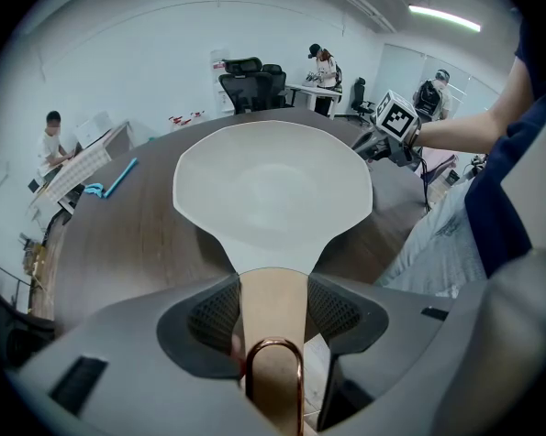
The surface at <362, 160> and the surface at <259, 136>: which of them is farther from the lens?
the surface at <259, 136>
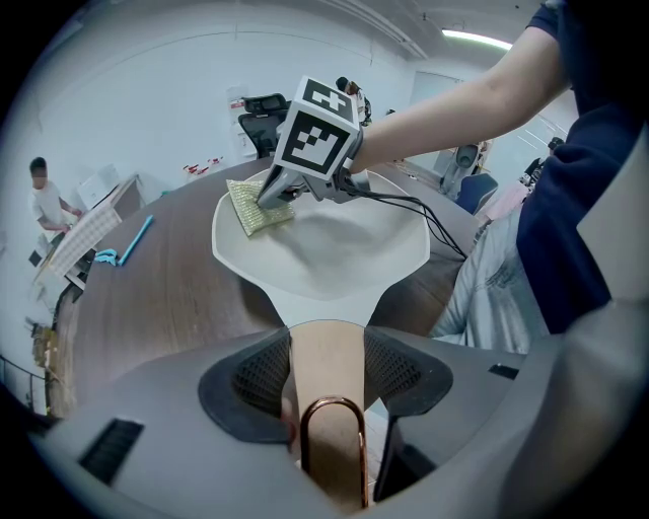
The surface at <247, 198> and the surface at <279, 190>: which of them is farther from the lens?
the surface at <247, 198>
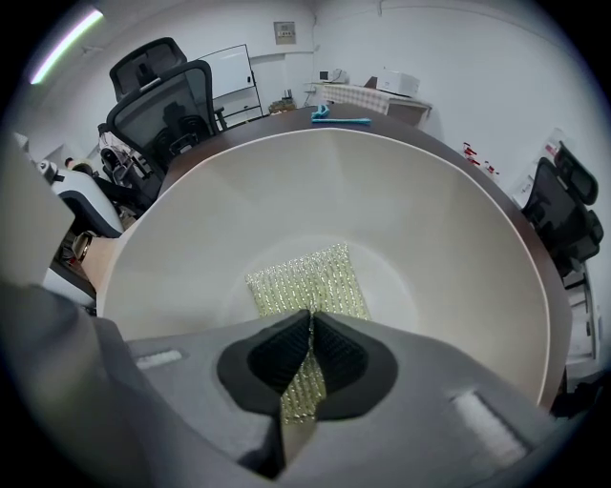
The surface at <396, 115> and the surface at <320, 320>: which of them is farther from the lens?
the surface at <396, 115>
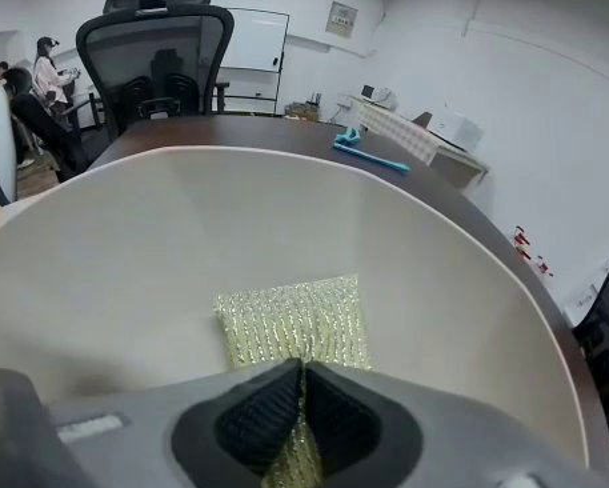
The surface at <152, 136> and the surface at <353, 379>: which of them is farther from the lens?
the surface at <152, 136>
